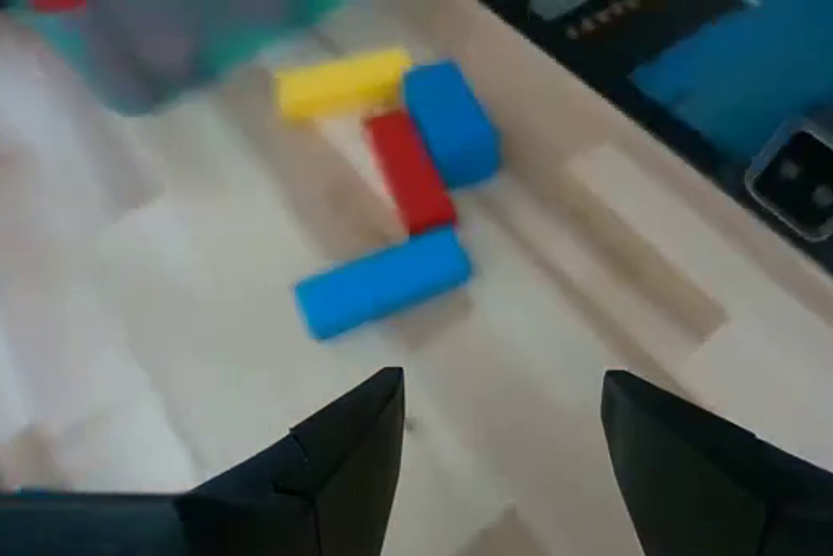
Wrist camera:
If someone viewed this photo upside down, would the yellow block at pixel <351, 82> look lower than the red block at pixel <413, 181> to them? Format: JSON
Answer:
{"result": "yes"}
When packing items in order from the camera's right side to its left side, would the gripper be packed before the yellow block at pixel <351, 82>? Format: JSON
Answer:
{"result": "yes"}
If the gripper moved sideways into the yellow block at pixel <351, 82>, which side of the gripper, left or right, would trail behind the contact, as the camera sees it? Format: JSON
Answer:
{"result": "right"}
